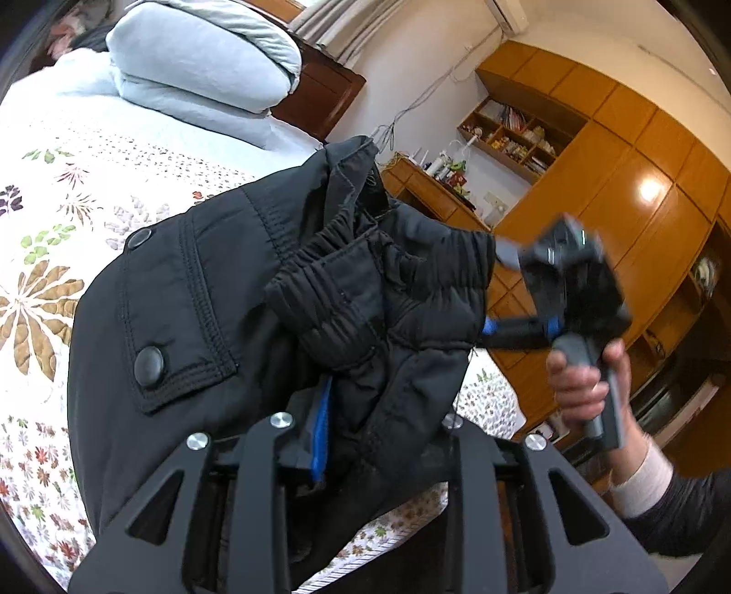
Any idea how far the spot at pixel (x=495, y=292) is from the spot at pixel (x=433, y=168)? In metres, please. Digits only. 1.24
How far away does the shelf at (x=515, y=136) sit from the point where this was shot? In metres, please. Digits only. 2.02
Please report the distance between the lens and the spot at pixel (x=390, y=62). In metres, please. Digits only. 1.62
Straight-line distance, the shelf at (x=515, y=136) to the spot at pixel (x=469, y=113)? In metres, please. Digits only. 0.60
